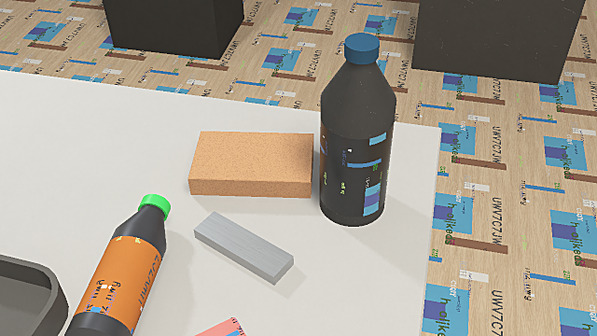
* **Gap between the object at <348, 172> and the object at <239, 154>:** 0.9 cm
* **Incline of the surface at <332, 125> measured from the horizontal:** 90 degrees
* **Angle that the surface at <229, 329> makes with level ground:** 0 degrees
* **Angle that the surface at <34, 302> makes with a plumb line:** 90 degrees
